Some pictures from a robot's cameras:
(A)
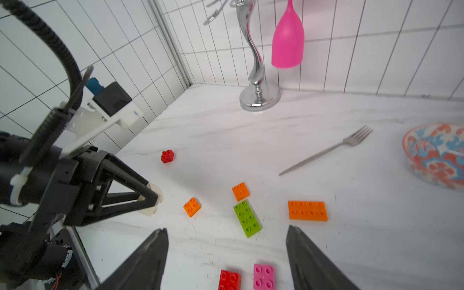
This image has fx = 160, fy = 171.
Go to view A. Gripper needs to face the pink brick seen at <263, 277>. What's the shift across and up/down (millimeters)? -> 57 to the right; 197 down
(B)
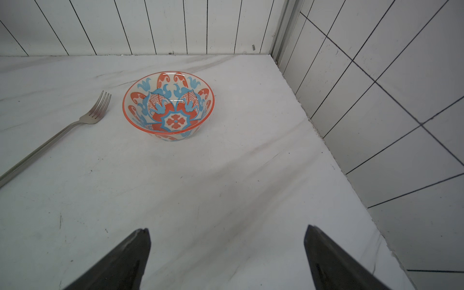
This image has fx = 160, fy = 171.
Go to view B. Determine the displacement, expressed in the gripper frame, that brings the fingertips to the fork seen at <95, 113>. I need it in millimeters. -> 214 to the left; 13 up; 192 forward
